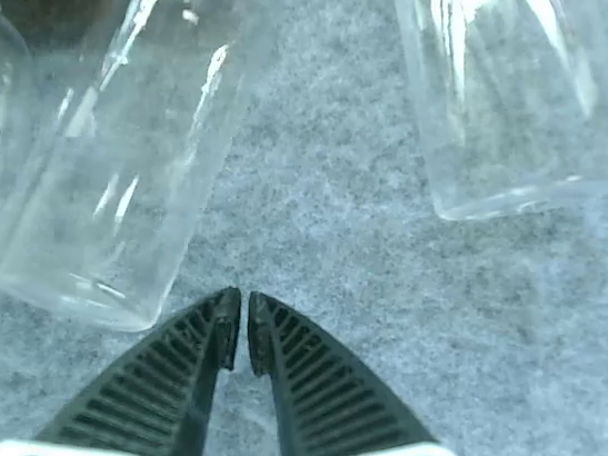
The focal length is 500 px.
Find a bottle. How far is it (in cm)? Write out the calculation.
Position in the image: (88, 244)
Opposite edges: (68, 91), (222, 161)
Size in pixels = √((222 - 68)² + (161 - 91)²) = 169 px
Real size ≈ 5.1 cm
Depth = focal length · real size / size in pixels = 500 · 5.1 / 169 = 15.1 cm
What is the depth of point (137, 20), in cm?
14.9
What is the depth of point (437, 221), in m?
0.14
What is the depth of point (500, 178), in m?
0.14
